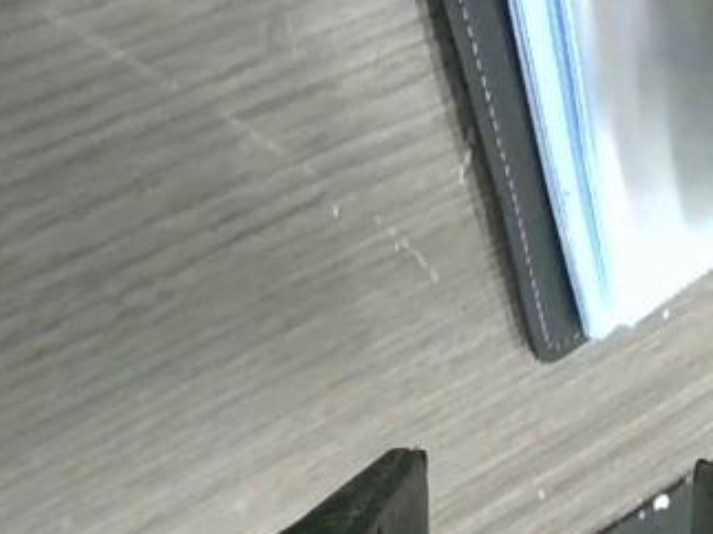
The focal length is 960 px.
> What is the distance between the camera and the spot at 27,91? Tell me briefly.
Estimated at 14 cm.
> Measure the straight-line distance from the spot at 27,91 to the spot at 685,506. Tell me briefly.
Just about 20 cm.
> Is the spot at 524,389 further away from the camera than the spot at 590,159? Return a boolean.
True
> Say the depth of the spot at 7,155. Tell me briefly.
I'd say 15 cm.
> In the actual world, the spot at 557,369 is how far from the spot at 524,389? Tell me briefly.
About 1 cm, straight-line.
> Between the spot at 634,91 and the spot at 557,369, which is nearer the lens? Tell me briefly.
Closer: the spot at 634,91
